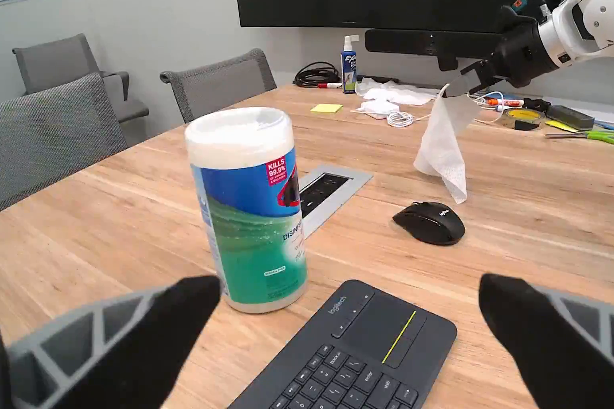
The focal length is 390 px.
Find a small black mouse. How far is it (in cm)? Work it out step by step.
Location: (431, 223)
Edges: (410, 205), (457, 241)
Span in pixels = √((457 - 410)² + (241 - 205)²) = 59 px
True span ≈ 8.3 cm
Distance = focal length × true span / span in pixels = 390 × 8.3 / 59 = 54.9 cm
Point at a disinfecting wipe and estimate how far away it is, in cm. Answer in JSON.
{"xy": [240, 149], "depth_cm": 34.6}
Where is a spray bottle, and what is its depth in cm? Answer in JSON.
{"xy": [346, 53], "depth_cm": 126.8}
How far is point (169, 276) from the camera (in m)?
0.495
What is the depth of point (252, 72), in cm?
138.8
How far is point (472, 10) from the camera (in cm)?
111.6
